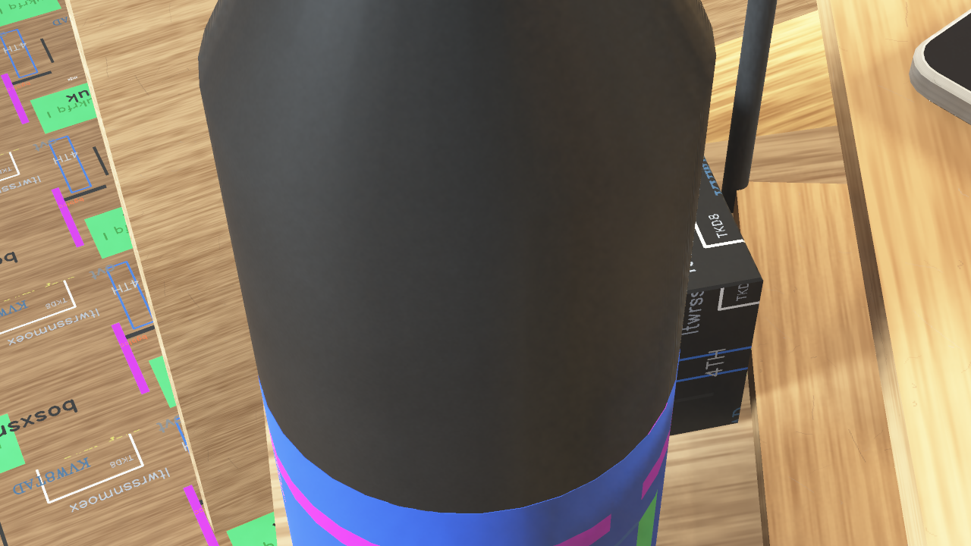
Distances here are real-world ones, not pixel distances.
1. The spot at <299, 534> from the spot at <109, 475>, distance?
Approximately 96.0 cm
2. What's the range from the camera to the spot at <109, 475>?
Approximately 123.6 cm
3. Estimate how far from the lens the spot at <117, 149> is.
Approximately 89.0 cm
4. Find the distance between the spot at <816, 315> and the camera.
Approximately 50.1 cm
